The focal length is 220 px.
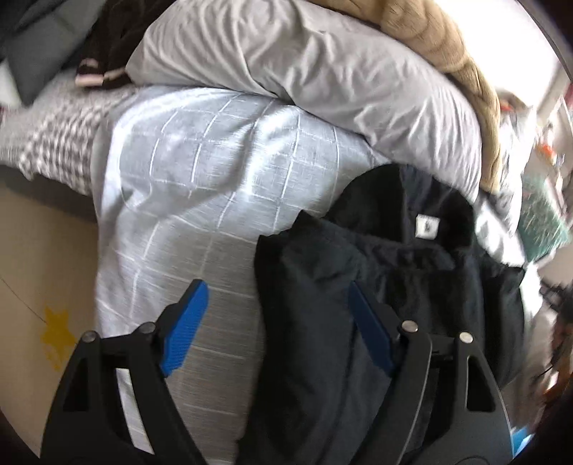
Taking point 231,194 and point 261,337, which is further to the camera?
point 231,194

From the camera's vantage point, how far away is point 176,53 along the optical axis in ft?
0.867

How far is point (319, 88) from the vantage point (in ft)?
1.004

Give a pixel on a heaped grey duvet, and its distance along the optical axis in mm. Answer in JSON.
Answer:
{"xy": [304, 64], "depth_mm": 279}

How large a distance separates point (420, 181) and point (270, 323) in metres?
0.316

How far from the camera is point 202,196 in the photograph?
0.861ft

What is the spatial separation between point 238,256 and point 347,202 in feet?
0.501

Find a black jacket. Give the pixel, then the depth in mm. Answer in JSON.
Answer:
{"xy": [390, 286], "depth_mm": 234}

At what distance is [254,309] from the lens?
21.5 centimetres

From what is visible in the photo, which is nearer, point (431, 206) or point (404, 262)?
point (404, 262)

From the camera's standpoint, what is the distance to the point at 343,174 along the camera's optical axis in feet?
1.005

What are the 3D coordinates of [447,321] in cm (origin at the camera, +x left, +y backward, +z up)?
(-21.7, -20.2, -11.7)

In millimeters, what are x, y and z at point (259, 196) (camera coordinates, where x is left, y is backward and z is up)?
(24, -275, 42)

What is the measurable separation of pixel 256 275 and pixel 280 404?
0.133 m

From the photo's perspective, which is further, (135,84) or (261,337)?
(135,84)

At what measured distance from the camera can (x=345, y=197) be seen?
0.279 m

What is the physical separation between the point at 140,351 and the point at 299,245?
176mm

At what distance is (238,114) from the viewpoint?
310 millimetres

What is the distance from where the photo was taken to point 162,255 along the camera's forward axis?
0.215 m
